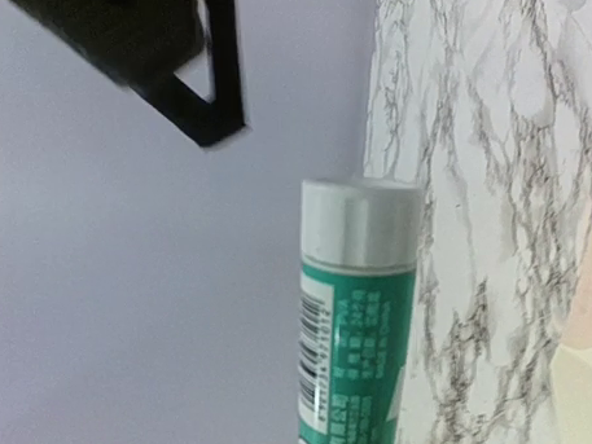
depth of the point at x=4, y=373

~57.4 cm

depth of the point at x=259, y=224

~66.5 cm

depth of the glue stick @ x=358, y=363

~6.5 cm

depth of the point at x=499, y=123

~34.8 cm

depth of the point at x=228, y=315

~65.7 cm

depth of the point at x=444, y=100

~44.0 cm

